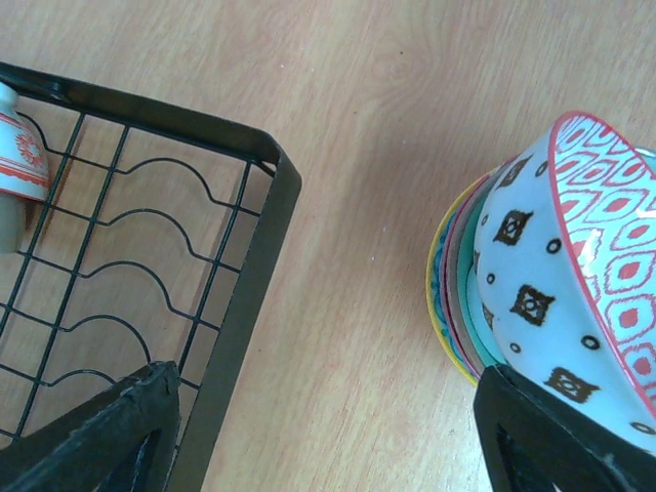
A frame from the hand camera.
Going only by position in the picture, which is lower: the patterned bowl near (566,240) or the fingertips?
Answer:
In the picture, the fingertips appear lower than the patterned bowl near (566,240).
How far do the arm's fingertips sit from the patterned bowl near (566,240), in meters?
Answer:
About 0.067 m straight-line.
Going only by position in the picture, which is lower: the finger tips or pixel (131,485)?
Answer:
Pixel (131,485) is lower in the picture.
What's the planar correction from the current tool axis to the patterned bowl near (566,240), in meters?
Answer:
The gripper should go 0.057 m right and 0.031 m up.
